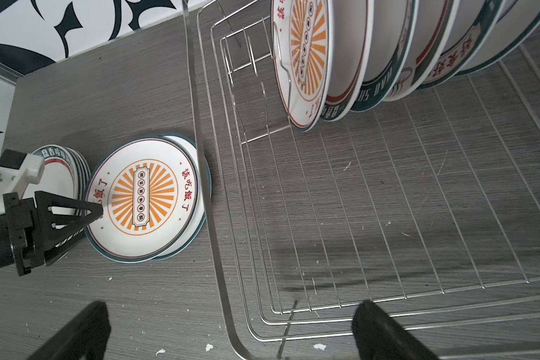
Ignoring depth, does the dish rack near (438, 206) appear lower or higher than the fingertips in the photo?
Higher.
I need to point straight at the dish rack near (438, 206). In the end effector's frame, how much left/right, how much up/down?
Right 21.6 centimetres; down 6.5 centimetres.
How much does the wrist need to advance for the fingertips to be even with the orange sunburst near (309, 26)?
22.0 centimetres.
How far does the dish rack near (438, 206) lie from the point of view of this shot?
26.4 centimetres.
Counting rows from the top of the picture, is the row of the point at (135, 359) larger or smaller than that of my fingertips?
Larger.
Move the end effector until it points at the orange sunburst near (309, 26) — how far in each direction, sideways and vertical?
Right 7.8 centimetres; up 9.0 centimetres.
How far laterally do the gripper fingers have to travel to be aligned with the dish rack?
Right 21.6 centimetres.
